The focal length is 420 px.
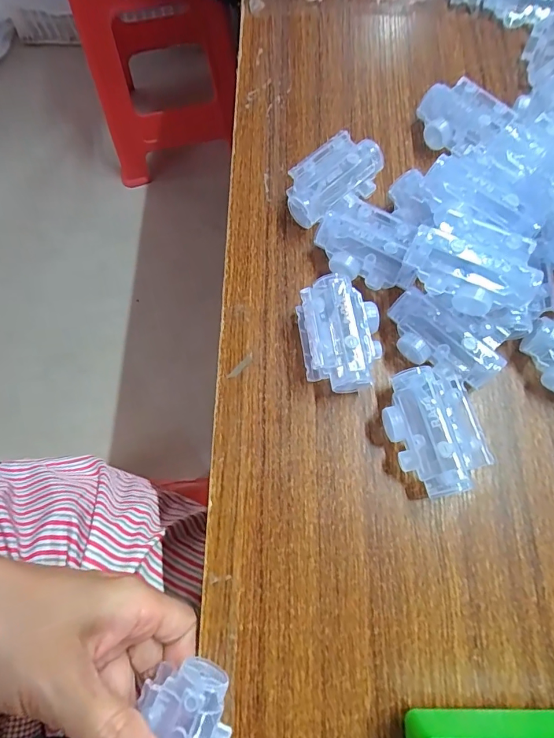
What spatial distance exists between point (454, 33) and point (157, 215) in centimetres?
89.3

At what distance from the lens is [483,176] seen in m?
0.236

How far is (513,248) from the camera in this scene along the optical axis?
0.223 metres

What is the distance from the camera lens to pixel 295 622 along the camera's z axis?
221mm

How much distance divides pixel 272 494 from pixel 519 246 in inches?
7.51

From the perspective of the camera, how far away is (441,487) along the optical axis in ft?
0.718

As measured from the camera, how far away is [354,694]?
210 millimetres

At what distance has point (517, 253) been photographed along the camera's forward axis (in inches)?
8.82

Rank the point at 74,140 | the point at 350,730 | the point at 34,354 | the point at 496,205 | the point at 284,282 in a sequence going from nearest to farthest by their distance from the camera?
1. the point at 350,730
2. the point at 496,205
3. the point at 284,282
4. the point at 34,354
5. the point at 74,140

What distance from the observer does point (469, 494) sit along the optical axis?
239mm

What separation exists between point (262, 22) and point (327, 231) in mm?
216

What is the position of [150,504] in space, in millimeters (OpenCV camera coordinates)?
(-108, 116, 357)

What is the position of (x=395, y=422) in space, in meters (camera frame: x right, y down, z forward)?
(0.067, 0.030, 0.235)

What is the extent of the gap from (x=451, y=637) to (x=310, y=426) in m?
0.131

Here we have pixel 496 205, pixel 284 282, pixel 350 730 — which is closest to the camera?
pixel 350 730

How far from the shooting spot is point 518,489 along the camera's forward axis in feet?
0.786

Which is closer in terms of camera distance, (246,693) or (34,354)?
(246,693)

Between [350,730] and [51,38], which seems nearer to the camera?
[350,730]

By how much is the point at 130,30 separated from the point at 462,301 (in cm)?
117.5

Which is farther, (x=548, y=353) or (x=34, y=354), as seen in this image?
(x=34, y=354)

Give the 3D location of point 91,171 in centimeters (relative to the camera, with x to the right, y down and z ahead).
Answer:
(-51.4, -54.6, 115.9)

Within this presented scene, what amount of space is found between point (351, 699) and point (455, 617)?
67 mm

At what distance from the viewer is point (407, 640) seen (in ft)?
0.713
